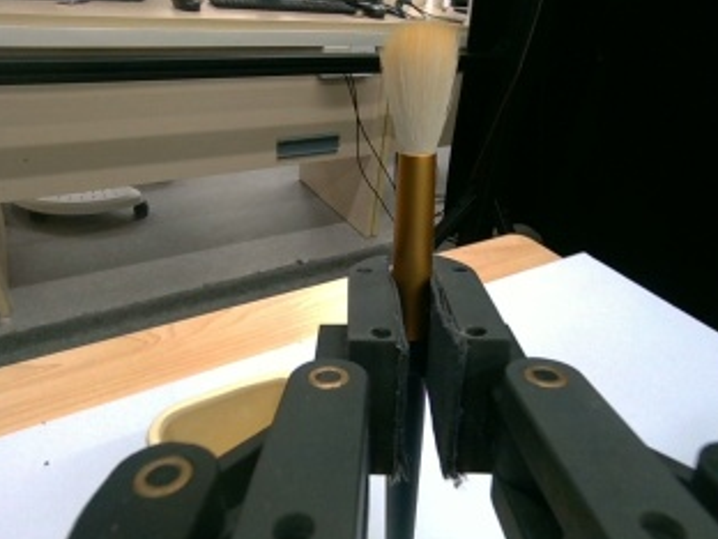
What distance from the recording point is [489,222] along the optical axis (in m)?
1.617

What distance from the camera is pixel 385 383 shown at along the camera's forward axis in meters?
0.076

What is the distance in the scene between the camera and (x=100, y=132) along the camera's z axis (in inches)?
47.99

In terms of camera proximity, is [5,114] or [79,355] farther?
[5,114]

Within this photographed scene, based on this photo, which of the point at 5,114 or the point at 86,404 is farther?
the point at 5,114

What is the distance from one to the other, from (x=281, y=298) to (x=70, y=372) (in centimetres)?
20.3

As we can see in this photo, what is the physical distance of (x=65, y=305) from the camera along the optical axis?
53.72 inches

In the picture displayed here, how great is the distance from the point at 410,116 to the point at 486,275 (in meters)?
0.536

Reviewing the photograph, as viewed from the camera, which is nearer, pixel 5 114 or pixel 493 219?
pixel 5 114

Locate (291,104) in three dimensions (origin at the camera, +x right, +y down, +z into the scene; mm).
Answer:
(-196, -476, 1443)

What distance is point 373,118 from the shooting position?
1.612m

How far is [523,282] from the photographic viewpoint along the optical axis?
56.4cm

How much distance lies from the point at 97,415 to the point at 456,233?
1.429m

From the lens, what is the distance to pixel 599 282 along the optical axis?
0.579 m

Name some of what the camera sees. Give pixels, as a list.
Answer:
- pale bristle tuft [419, 86]

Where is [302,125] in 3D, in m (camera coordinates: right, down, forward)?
(-0.169, -0.431, 1.498)

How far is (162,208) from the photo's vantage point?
189.0 cm

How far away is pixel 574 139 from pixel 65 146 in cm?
138.1
